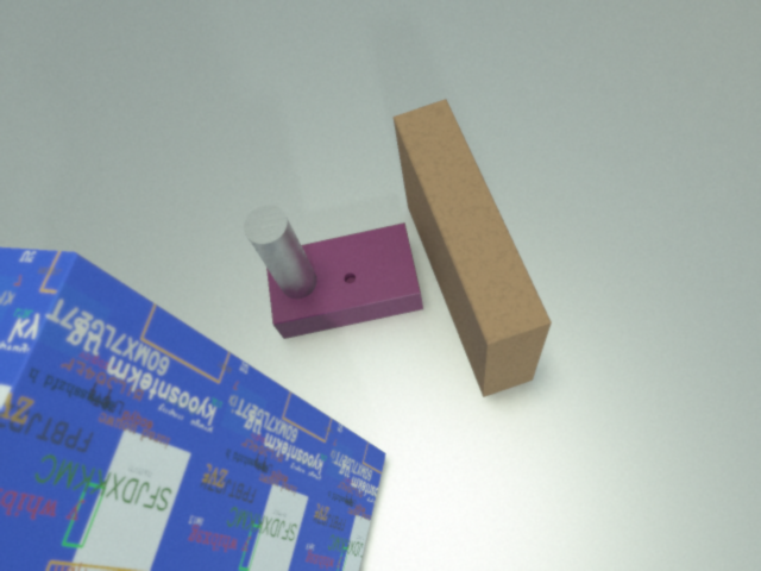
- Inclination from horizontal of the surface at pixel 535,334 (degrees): 90
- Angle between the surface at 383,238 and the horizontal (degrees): 0
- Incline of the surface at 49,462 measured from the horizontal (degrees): 76
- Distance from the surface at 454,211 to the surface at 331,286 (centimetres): 9
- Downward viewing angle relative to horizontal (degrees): 65
